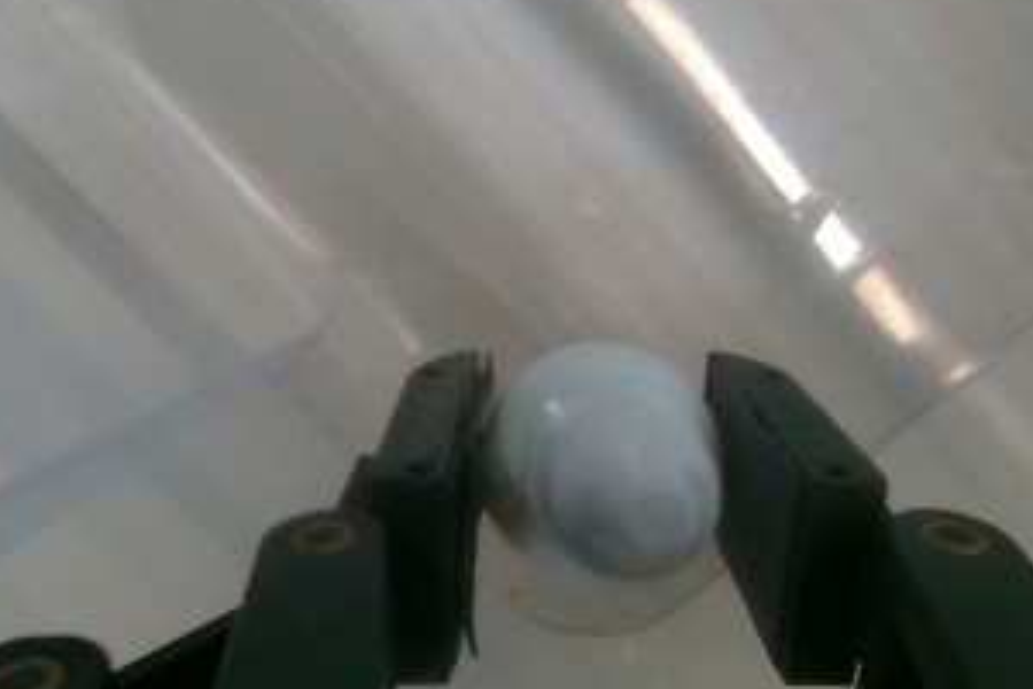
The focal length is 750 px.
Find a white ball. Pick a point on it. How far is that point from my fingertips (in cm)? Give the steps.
Where the fingertips would meet: pixel (581, 405), depth ≈ 11.2 cm
White ball: pixel (604, 463), depth ≈ 7.7 cm
Forward = object depth − fingertip depth = 7.7 − 11.2 = -3.5 cm
Right of the fingertips ≈ 0.0 cm
Down from the fingertips ≈ 0.4 cm
Distance = √(forward² + right² + down²) = √((-3.5)² + 0.0² + 0.4²) = 3.5 cm
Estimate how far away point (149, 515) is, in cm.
16.1
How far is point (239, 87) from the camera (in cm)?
13.8
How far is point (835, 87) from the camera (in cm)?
13.7
